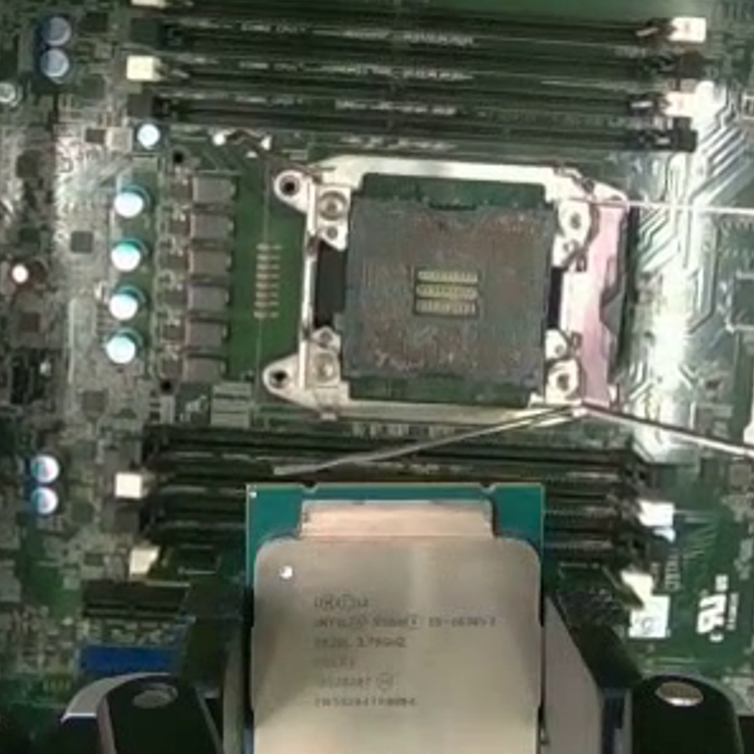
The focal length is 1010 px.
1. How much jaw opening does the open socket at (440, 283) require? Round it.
4 in
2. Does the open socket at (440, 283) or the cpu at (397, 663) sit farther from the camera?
the open socket
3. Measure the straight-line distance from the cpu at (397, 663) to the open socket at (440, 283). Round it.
6 in
